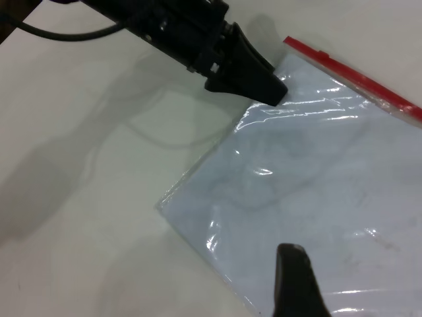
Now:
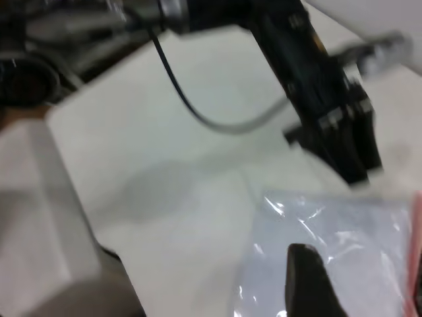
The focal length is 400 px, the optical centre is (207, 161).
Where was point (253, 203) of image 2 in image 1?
[183, 186]
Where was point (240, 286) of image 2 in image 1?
out of view
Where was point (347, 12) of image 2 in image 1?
out of view
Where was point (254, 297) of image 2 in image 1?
out of view
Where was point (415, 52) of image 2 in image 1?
out of view
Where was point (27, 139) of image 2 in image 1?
out of view
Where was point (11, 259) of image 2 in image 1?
out of view
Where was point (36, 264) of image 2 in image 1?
out of view
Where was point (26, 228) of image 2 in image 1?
out of view
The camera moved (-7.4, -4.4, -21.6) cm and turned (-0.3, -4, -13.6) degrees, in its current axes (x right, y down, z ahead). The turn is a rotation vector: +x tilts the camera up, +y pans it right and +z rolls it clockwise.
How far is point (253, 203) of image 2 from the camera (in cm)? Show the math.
In image 1: (183, 186)
Lens distortion: small
Corrected for the turn = (183, 186) rotated by (0.3, 4, 13.6) degrees = (206, 181)
Parallax in x = 206 - 253 = -47 px
Pixels from centre = 206 - 207 = -1 px
Depth = (focal length * move right - pixels from centre * move ahead) / parallax = (400 * (-7.4) - (-1) * (-21.6)) / (-47) = (-2960 - 21.6) / (-47) = -2981.6 / (-47) = 63.4 cm
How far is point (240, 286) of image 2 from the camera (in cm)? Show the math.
In image 1: out of view, so can't triangulate
Depth by eye: about 57.2 cm
